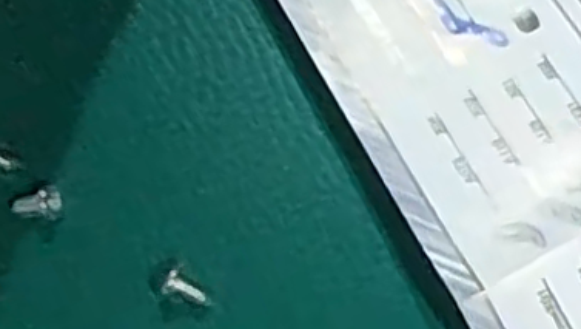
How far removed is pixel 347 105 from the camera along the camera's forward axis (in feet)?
0.548

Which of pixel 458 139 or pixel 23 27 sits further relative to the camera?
pixel 23 27

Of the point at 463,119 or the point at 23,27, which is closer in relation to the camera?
the point at 463,119

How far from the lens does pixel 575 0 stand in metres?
0.173

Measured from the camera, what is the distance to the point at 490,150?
0.163 m

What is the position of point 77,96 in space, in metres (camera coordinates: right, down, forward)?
(-0.041, -0.013, 0.182)

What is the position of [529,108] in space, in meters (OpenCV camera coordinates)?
(0.044, -0.010, 0.166)

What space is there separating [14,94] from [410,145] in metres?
0.078

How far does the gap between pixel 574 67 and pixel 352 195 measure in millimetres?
48

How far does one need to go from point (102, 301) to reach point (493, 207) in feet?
0.233

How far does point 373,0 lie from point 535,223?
0.053 m

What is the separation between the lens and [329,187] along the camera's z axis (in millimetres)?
173

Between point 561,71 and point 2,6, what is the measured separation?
111 millimetres

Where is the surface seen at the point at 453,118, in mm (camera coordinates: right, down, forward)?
(30, -8, 166)

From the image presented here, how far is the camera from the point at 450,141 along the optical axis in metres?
0.164

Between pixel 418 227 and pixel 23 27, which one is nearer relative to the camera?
pixel 418 227

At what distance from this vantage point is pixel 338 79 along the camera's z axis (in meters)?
0.170

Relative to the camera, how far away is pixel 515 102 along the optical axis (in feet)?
0.547

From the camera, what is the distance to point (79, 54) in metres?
0.185

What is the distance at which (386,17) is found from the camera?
0.574 ft

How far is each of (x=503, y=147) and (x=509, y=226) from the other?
1.6cm
